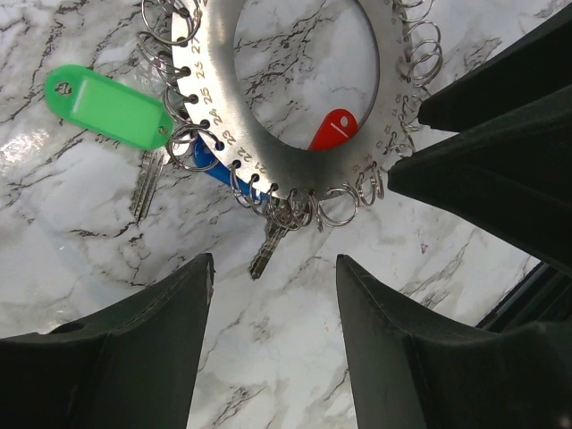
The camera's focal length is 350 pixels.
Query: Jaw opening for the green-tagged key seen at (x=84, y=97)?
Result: 2.2 centimetres
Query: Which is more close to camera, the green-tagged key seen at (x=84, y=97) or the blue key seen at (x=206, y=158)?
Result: the green-tagged key
